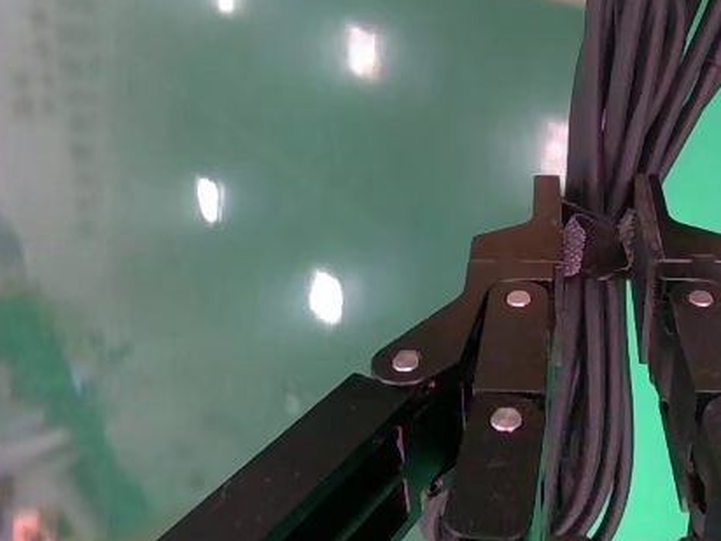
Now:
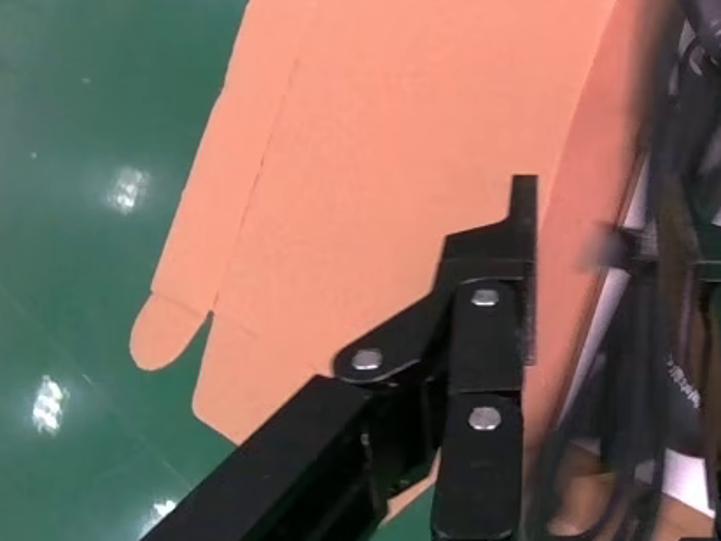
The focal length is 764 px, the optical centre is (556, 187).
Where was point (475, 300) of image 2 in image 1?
on the gripper
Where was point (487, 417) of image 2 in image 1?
on the gripper
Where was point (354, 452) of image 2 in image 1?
on the gripper
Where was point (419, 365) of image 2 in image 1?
on the gripper
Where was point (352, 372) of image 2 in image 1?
on the gripper
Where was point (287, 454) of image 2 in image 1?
on the gripper
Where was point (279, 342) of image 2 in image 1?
out of view
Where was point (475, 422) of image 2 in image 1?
on the gripper
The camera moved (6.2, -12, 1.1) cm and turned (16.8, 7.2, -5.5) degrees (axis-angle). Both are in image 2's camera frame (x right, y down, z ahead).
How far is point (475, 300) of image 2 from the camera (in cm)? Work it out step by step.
Match in image 1: it moves with the camera, so can't triangulate
Depth ≈ 11.9 cm
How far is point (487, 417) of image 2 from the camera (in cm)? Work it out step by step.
Match in image 1: it moves with the camera, so can't triangulate
Depth ≈ 9.4 cm
